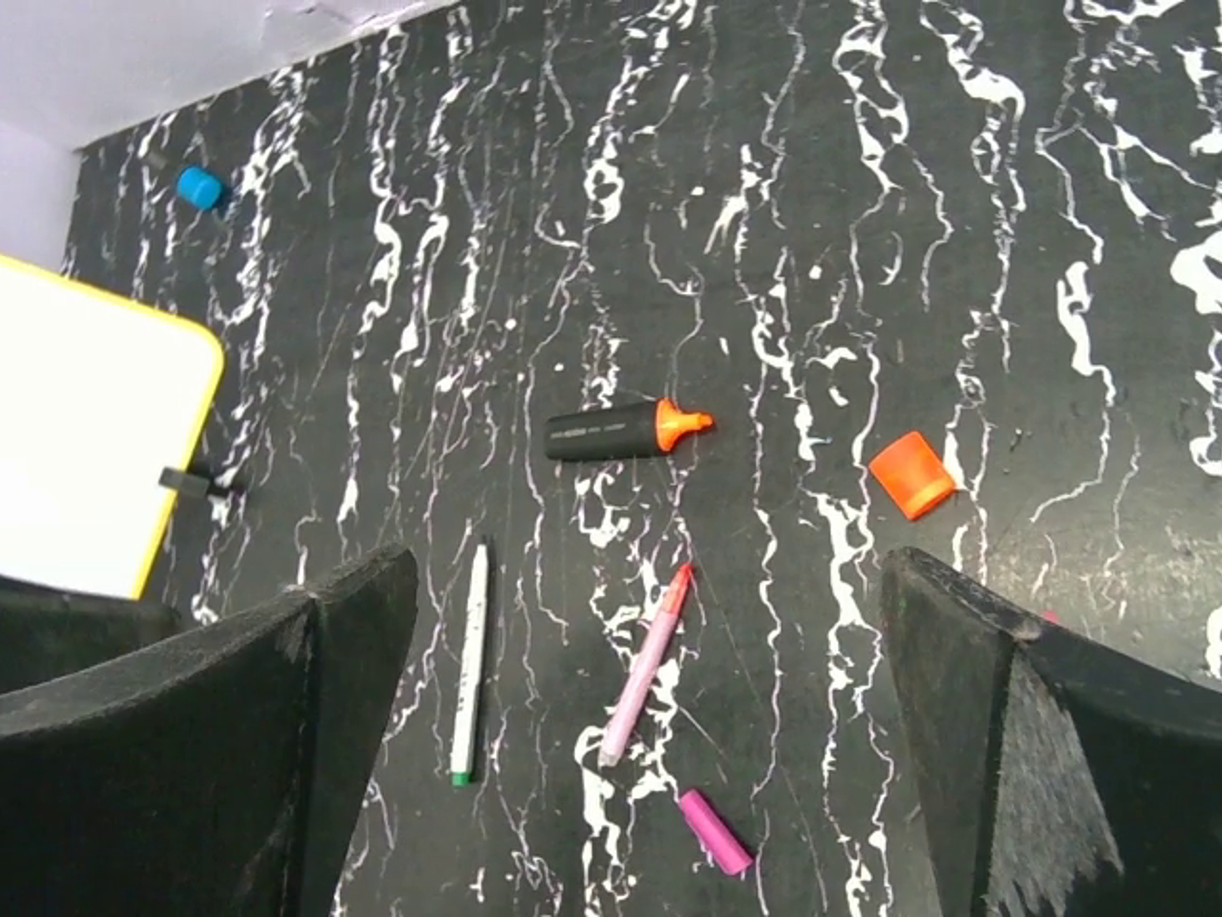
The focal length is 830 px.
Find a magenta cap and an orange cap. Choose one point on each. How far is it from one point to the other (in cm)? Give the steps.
Magenta cap: pixel (715, 831), depth: about 37.4 cm
Orange cap: pixel (913, 476), depth: about 36.5 cm
Gap in the image plane: about 18.3 cm
Depth gap = 37.4 - 36.5 = 0.9 cm
Distance = sqrt(gap in the image plane^2 + depth gap^2) = sqrt(18.3^2 + 0.9^2) = 18.3 cm
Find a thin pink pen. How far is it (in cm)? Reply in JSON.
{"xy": [646, 661], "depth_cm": 40.7}
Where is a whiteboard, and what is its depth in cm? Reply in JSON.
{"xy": [10, 430], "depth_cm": 52.1}
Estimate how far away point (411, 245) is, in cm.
55.0
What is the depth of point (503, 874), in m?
0.427
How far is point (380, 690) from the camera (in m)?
0.132
